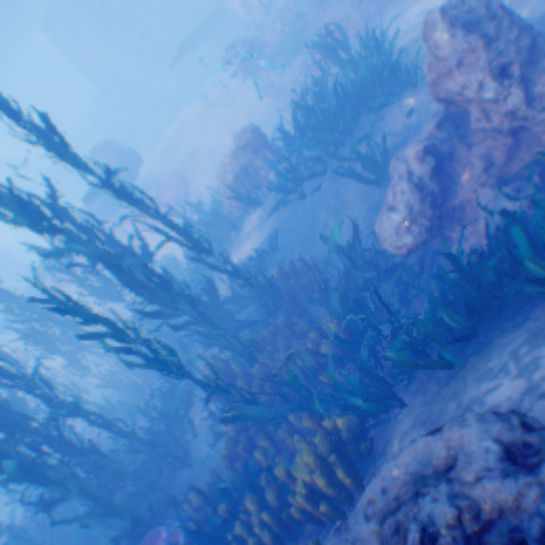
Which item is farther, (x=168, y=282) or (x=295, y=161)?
(x=295, y=161)

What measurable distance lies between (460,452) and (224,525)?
16.6ft

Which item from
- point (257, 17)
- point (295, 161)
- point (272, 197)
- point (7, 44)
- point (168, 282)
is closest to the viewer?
point (168, 282)

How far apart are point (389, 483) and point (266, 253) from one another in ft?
31.3

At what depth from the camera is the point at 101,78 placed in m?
46.4

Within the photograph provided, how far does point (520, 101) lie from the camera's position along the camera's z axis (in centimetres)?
830

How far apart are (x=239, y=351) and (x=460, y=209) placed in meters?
4.11

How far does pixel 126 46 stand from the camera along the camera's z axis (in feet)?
138

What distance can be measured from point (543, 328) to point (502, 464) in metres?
2.25

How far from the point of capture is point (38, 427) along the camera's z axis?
1021 centimetres

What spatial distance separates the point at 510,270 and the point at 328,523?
359 centimetres

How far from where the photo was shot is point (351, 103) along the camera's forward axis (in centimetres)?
1313

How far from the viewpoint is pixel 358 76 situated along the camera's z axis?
13735mm

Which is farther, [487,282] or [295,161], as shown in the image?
[295,161]

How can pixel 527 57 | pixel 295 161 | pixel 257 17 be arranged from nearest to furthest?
pixel 527 57, pixel 295 161, pixel 257 17

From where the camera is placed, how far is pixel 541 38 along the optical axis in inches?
344

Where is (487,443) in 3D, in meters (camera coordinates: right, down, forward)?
(1.40, 1.11, 4.09)

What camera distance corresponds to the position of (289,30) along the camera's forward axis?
23272 mm

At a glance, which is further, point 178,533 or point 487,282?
point 178,533

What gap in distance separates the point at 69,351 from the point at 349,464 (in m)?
10.6

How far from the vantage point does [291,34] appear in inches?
917

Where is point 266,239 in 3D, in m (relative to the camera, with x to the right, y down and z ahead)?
(-0.05, -0.66, 14.74)

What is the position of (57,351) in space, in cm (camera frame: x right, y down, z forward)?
(-464, 183, 1537)
